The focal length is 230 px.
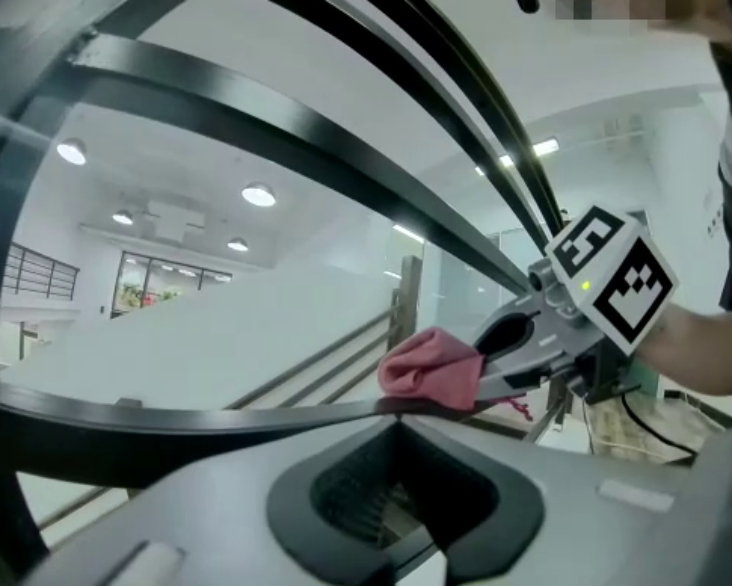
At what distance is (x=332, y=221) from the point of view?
3463 millimetres

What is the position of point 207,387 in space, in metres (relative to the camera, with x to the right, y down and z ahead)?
(-0.920, 0.517, 1.133)

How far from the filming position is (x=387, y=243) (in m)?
3.246

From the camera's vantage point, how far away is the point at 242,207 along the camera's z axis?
16.299 feet

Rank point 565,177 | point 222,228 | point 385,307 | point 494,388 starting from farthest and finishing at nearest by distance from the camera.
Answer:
point 222,228
point 565,177
point 385,307
point 494,388

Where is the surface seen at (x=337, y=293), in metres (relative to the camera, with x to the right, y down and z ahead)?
(-0.212, 0.005, 1.685)

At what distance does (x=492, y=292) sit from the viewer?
9.970 ft

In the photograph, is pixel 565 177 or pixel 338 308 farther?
pixel 565 177

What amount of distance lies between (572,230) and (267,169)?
15.441 feet

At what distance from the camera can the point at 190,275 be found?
5.685m

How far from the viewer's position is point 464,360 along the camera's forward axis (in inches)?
6.71

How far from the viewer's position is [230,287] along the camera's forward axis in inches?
50.67

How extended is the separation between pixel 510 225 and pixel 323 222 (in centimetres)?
297.9

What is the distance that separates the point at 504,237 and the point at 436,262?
1257mm

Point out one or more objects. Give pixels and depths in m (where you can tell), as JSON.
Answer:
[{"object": "rail", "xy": [147, 414]}, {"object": "cloth", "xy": [429, 367], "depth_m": 0.175}]

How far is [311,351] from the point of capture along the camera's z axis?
4.963ft

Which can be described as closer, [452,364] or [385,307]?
[452,364]

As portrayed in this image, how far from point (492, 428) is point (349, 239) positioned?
3113mm
